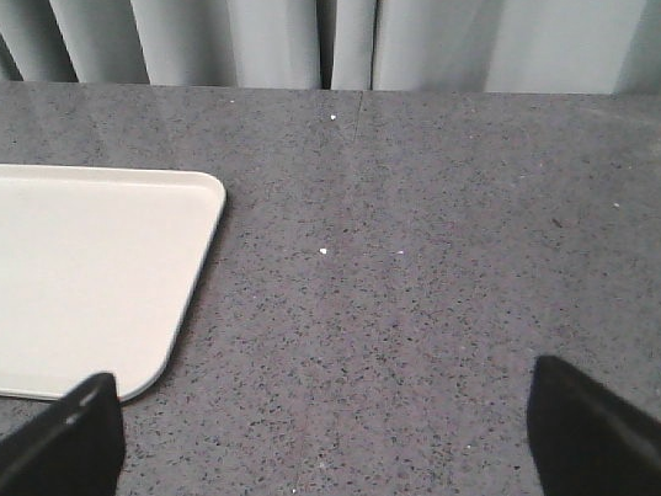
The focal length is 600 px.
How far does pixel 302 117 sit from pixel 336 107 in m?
0.037

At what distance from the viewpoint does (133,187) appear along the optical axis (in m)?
0.522

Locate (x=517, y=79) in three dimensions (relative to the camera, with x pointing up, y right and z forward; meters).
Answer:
(0.173, 0.192, 0.628)

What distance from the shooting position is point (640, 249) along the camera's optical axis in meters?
0.446

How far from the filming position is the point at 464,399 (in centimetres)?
36.7

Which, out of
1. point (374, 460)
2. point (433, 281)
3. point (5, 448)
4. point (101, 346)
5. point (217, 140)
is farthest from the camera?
point (217, 140)

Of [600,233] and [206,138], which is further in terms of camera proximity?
[206,138]

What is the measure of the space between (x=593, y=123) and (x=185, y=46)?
0.409 m

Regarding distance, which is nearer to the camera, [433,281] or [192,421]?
[192,421]

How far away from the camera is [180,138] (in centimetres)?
57.5

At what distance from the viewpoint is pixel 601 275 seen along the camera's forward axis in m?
0.431

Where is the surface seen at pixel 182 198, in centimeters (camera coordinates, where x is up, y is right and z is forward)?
(4.1, -12.4, 50.8)

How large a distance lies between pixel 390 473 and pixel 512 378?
0.321ft

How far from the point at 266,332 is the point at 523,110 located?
0.340 metres

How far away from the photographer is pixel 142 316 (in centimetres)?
42.0

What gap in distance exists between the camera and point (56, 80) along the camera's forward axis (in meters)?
0.684

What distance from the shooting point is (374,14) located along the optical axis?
577 mm

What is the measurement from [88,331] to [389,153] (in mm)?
290

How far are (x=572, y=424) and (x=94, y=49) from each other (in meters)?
0.668

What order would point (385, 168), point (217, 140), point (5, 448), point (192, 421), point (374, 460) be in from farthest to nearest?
point (217, 140)
point (385, 168)
point (192, 421)
point (374, 460)
point (5, 448)

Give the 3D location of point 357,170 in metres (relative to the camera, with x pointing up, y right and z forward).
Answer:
(0.068, 0.024, 0.527)

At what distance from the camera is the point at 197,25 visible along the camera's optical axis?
628mm

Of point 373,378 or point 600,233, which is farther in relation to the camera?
point 600,233
